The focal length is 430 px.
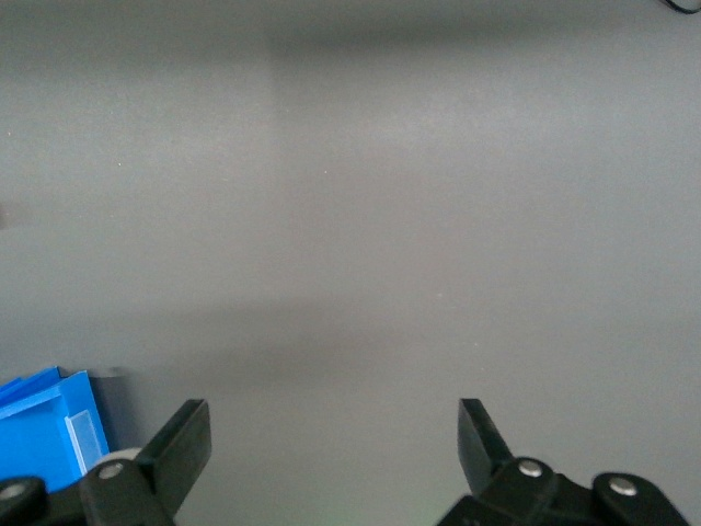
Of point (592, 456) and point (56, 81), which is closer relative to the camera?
point (56, 81)

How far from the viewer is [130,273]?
0.581 meters

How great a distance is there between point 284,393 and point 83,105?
46.7 cm

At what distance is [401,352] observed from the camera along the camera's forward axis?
58.9 cm

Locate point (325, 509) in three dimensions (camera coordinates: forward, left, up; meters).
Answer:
(0.644, 0.042, -0.374)

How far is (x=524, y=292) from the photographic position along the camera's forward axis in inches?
22.29

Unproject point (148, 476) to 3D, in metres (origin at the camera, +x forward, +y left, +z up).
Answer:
(0.113, 0.055, -0.057)

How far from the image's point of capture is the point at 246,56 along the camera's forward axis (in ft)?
1.708

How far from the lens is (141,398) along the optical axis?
24.35 inches

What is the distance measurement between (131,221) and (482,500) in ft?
1.928

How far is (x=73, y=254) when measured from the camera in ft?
1.900

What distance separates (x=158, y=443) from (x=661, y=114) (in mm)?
633

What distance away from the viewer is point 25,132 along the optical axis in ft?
1.799

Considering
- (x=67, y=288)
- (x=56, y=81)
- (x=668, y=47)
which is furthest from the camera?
(x=67, y=288)

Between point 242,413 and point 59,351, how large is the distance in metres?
0.280

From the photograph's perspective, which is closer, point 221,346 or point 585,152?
point 585,152

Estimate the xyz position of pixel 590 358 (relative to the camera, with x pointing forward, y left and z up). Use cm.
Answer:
(58.1, -32.8, -13.0)

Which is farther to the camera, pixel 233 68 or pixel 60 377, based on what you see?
pixel 60 377

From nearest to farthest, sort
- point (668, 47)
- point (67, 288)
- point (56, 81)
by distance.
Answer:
point (668, 47), point (56, 81), point (67, 288)

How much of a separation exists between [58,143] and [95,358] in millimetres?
302

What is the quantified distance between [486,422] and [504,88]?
490mm

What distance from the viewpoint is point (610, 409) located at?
595 millimetres

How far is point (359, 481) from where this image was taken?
632mm
